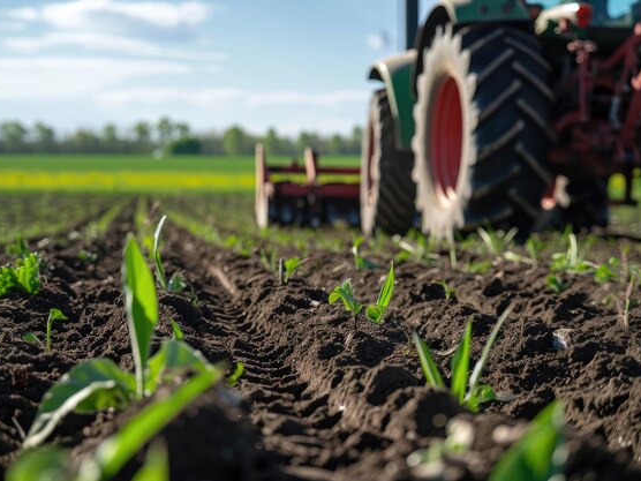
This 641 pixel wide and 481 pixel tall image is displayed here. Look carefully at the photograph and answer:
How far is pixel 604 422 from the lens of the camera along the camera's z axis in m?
2.32

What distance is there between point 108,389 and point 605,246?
534 centimetres

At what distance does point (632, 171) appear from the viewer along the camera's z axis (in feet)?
20.7

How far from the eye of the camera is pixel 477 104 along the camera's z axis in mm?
5343

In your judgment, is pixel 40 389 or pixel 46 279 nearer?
pixel 40 389

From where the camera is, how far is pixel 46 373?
249 centimetres

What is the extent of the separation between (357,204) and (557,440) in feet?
27.5

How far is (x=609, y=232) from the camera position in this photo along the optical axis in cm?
810

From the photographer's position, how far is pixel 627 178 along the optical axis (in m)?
6.43

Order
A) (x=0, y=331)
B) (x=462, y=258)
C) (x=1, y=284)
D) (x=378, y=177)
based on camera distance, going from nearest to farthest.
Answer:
(x=0, y=331) < (x=1, y=284) < (x=462, y=258) < (x=378, y=177)

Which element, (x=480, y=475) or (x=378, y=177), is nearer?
(x=480, y=475)

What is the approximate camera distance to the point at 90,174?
36919 mm

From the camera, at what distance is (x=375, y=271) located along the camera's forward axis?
4517 millimetres

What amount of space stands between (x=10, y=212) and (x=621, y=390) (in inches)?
565

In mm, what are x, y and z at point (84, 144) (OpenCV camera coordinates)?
(-20345, -8258, 73519)

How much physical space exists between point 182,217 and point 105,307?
9470 millimetres

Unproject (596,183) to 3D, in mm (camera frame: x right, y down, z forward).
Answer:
(2553, -522, 7949)

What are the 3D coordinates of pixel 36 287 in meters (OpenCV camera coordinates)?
(-1.25, 0.21, 3.76)

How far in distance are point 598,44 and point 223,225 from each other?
5.69 metres

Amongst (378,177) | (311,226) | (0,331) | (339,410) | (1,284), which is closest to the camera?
(339,410)

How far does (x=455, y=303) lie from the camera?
3.60m

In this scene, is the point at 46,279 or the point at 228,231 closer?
the point at 46,279

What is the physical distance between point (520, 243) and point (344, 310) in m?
2.88
